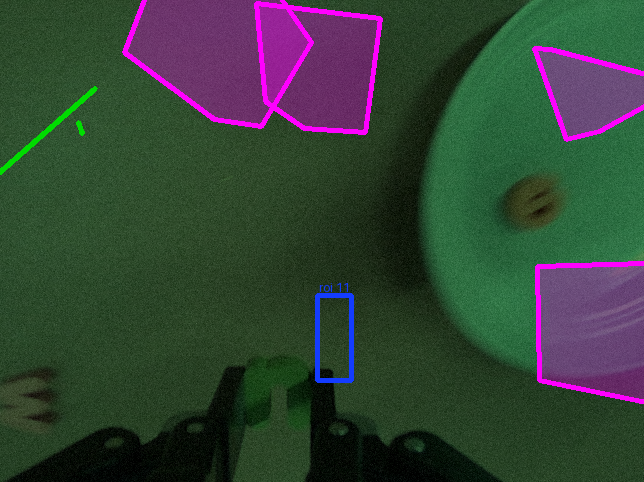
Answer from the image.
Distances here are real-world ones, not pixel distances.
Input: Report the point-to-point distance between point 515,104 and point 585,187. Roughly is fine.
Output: 6 centimeters
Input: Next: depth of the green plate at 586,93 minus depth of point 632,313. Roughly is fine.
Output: -4 centimeters
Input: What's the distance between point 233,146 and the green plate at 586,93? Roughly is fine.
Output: 17 centimeters
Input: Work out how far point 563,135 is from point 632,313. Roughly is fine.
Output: 11 centimeters
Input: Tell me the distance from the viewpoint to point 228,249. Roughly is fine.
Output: 22 centimeters
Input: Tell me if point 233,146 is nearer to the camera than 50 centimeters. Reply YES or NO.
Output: YES
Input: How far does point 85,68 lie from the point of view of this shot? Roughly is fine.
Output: 19 centimeters
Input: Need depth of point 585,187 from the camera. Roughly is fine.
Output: 23 centimeters
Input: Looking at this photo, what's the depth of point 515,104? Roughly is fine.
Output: 21 centimeters
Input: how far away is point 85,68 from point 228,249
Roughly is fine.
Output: 10 centimeters
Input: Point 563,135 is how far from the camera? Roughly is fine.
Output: 22 centimeters
